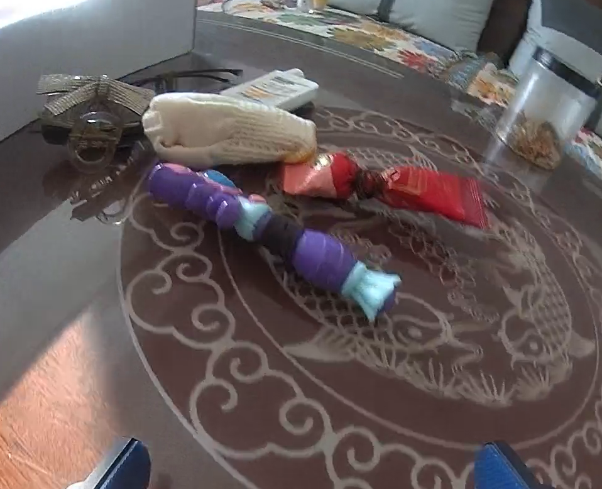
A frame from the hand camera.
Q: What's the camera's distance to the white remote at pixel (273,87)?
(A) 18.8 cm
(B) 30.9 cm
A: B
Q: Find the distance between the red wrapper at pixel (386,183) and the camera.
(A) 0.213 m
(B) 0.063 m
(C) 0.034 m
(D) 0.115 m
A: A
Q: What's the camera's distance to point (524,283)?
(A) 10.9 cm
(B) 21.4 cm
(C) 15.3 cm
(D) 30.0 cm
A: B
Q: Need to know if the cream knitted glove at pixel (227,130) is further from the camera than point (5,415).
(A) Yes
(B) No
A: A
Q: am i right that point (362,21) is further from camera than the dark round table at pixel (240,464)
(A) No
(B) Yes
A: B
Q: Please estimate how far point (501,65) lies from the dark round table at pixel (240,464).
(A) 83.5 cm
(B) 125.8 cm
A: B
